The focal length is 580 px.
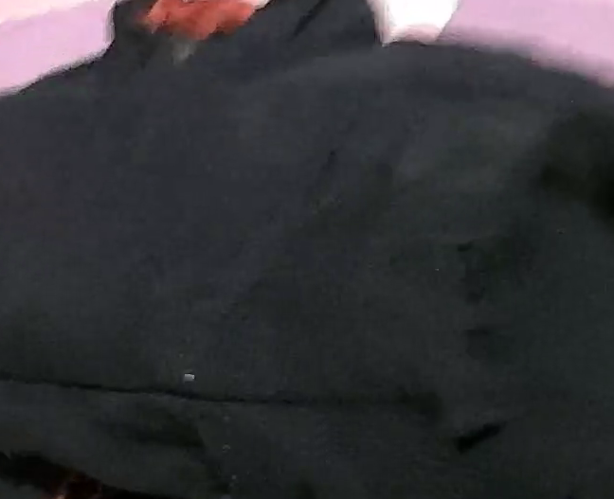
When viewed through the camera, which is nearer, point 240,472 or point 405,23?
point 240,472

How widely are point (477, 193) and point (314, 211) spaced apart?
0.170 feet

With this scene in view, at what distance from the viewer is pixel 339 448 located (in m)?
0.14

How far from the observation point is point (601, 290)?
0.16 meters

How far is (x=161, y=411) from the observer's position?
0.15 m

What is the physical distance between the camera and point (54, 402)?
16.2 cm

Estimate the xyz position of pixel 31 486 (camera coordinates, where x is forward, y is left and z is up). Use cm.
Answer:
(18.5, 10.5, -8.1)

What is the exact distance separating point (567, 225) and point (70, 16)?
0.67 metres

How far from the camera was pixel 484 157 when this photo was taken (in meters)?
0.19

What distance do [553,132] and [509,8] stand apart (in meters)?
0.32

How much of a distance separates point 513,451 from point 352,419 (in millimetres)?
43

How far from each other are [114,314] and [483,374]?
4.33 inches

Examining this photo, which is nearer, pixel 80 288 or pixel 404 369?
pixel 404 369

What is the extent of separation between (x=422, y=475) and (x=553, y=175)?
11.0 cm

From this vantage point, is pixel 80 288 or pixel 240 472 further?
pixel 80 288

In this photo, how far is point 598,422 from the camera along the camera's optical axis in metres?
0.14

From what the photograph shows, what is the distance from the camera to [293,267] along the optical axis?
0.17 metres

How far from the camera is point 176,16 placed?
43.9 centimetres

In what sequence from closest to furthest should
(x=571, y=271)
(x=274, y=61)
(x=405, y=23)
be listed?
(x=571, y=271) < (x=274, y=61) < (x=405, y=23)

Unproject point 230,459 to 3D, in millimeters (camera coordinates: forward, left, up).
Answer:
(136, 20, -51)

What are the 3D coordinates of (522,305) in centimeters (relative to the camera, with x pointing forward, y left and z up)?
(16.1, -6.3, -1.5)

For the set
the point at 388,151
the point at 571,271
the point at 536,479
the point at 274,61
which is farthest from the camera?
the point at 274,61

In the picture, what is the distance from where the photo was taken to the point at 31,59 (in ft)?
1.87
